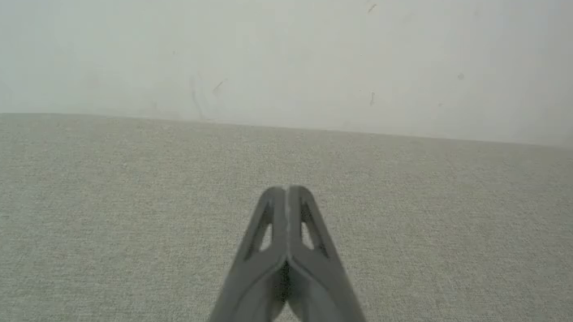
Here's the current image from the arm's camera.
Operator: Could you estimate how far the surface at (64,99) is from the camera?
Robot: 59.1 cm or so.
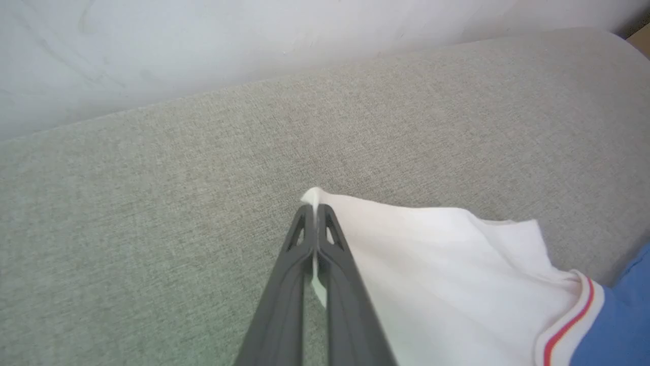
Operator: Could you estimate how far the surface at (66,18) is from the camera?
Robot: 17.5 cm or so.
